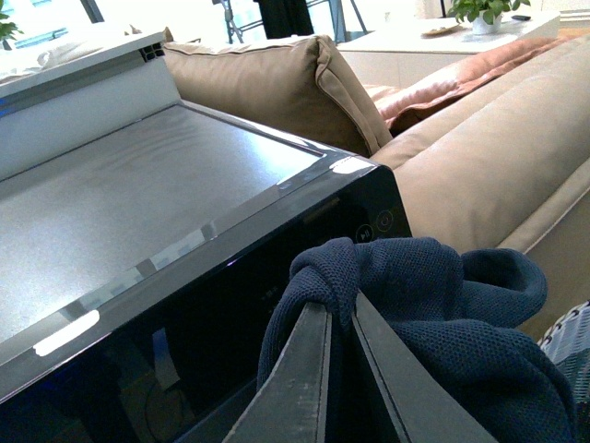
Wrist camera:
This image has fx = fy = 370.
For the clothes @ 433,305 versus the beige sofa @ 479,166, the deeper object is the beige sofa.
As for the surface at 508,182 and the surface at 425,296, the farther away is the surface at 508,182.
Between the surface at 393,245 and the surface at 419,176, the object deeper in the scene is the surface at 419,176.
The depth of the surface at 284,306 is 8.9 centimetres.
From the lens, the surface at 361,354 is about 7.6 centimetres away.
The distance from the camera to the surface at 544,239 comes out to 50.7 centimetres.
